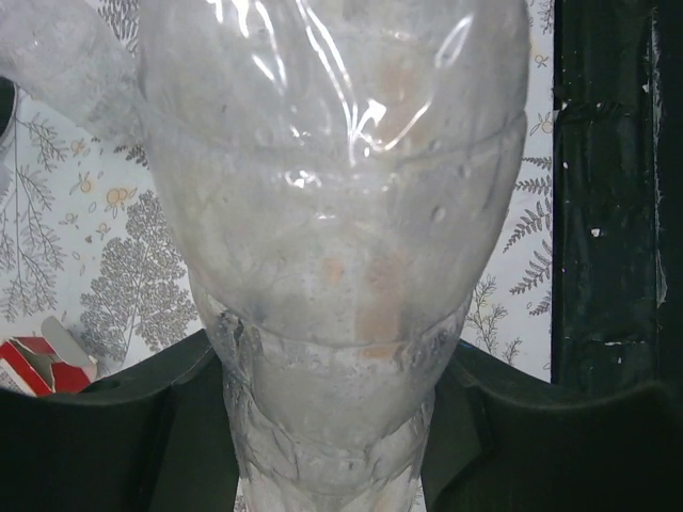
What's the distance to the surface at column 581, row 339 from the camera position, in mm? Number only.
288
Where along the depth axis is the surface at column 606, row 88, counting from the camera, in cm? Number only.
30.2
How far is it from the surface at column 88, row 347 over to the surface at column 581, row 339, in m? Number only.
0.354
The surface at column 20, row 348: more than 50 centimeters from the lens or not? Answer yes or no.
No
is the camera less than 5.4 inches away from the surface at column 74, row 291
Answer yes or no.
No
